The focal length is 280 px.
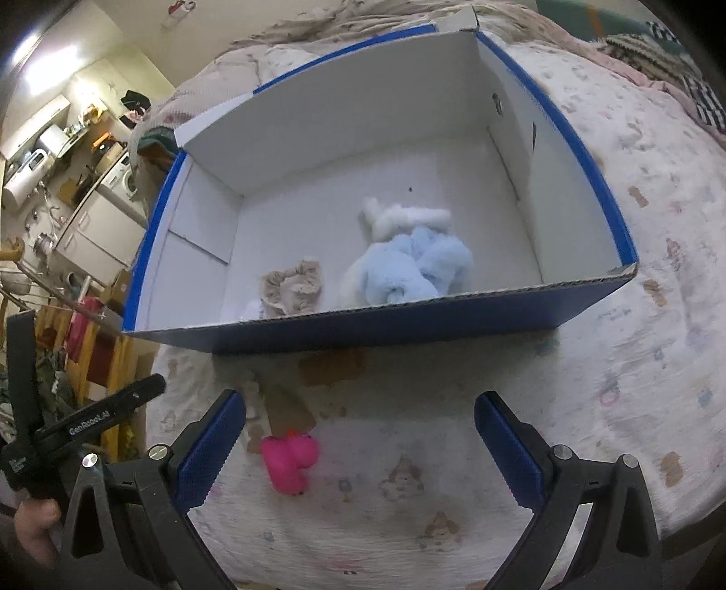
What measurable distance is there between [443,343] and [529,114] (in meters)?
0.172

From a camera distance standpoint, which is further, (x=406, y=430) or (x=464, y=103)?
(x=464, y=103)

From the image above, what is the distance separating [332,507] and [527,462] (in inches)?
6.31

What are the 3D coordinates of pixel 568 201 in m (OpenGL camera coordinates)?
(0.109, 0.060, -0.109)

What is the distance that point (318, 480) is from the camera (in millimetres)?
182

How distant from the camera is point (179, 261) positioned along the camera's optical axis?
0.243m

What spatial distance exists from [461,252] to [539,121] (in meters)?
0.101

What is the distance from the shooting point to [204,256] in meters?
0.277

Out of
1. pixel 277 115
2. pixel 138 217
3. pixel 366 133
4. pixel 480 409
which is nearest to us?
pixel 480 409

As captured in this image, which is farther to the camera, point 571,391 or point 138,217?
point 138,217

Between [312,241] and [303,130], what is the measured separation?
12.5cm

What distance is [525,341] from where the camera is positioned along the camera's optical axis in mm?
173

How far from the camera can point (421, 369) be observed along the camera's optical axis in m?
0.195

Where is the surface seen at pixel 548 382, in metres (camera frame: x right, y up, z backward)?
(0.127, -0.046, -0.154)

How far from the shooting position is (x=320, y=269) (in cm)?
24.8

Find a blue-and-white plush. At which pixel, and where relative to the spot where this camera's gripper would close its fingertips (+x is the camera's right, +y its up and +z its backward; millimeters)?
[409,268], offset (26, 62, -26)

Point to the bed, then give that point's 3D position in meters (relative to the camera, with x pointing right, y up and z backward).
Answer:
(591,409), at (0.154, -0.063, -0.131)

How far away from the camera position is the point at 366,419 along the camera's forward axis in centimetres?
19.5

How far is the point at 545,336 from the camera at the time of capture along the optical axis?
16.8 centimetres

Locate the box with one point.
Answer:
[409,327]
